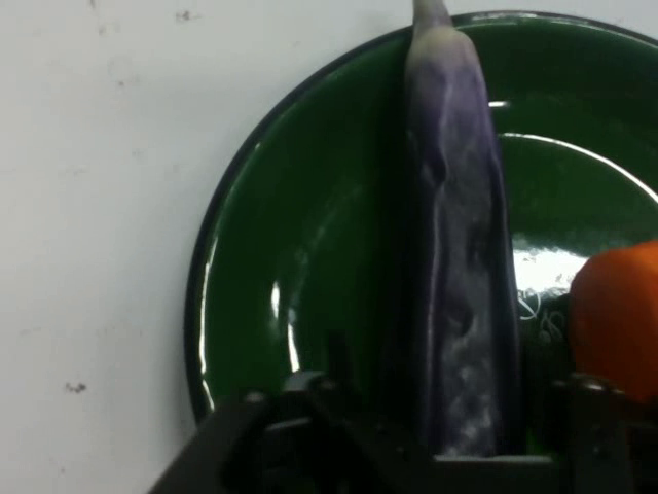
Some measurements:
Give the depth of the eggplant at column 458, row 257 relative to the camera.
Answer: Roughly 7.6 inches from the viewpoint.
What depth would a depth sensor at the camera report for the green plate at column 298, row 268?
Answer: It's 9.2 inches away.
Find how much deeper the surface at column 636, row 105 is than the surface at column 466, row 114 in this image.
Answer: Around 1.6 inches, I think.
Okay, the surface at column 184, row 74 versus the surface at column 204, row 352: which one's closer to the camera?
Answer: The surface at column 204, row 352 is nearer the lens.
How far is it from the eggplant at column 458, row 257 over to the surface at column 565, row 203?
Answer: 3.1 inches or so.
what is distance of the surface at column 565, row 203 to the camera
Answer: Depth: 9.7 inches.
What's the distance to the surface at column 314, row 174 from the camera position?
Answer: Approximately 9.3 inches.
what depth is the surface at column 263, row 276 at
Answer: Approximately 8.9 inches.
